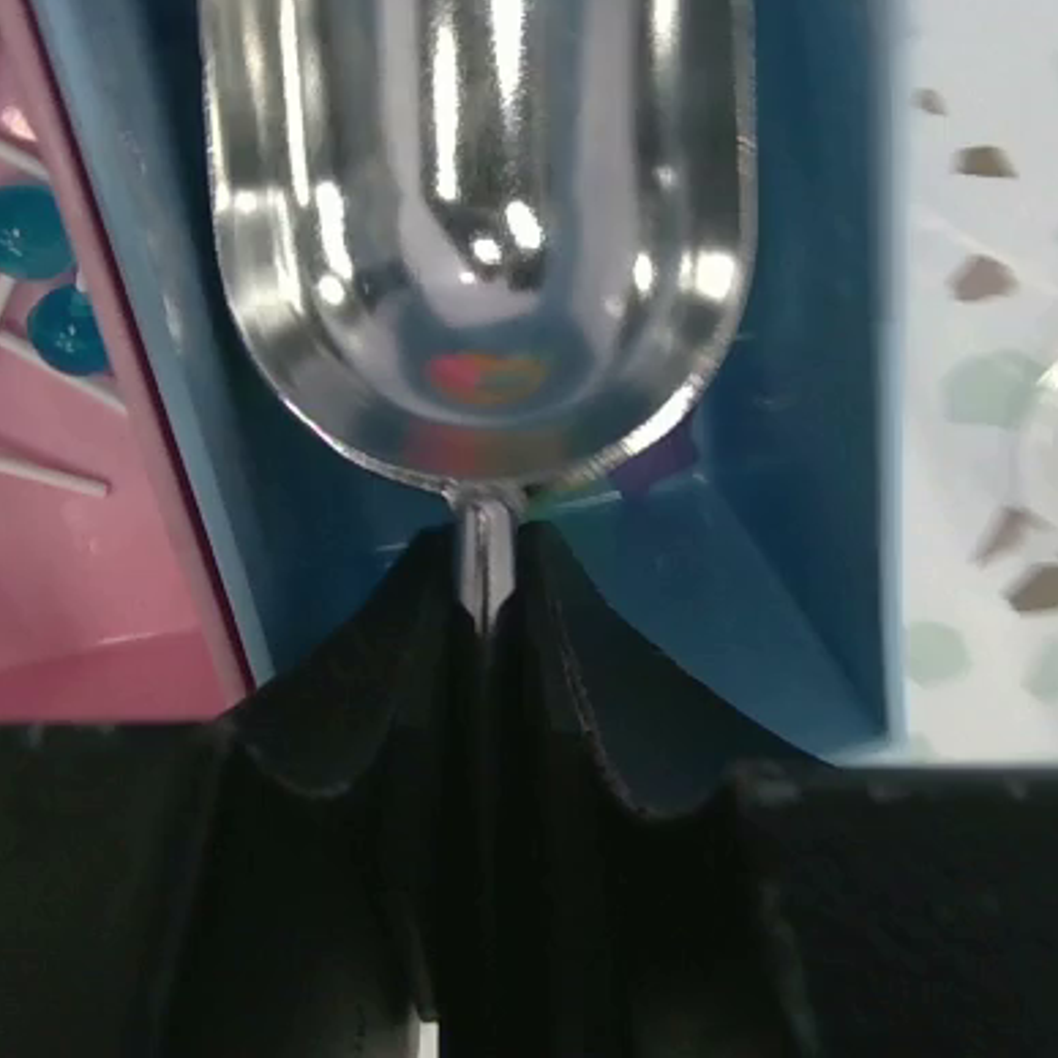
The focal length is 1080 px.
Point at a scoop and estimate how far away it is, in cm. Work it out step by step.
Pixel: (478, 9)
Edge pixels: (214, 193), (753, 183)
Size in the image = √((753 - 214)² + (193 - 183)²) = 539 px
Physical size ≈ 6.4 cm
Depth = focal length · physical size / size in the image = 1080 · 6.4 / 539 = 12.8 cm
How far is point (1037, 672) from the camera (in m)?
0.229
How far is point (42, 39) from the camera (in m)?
0.099
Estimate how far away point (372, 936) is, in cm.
6.1
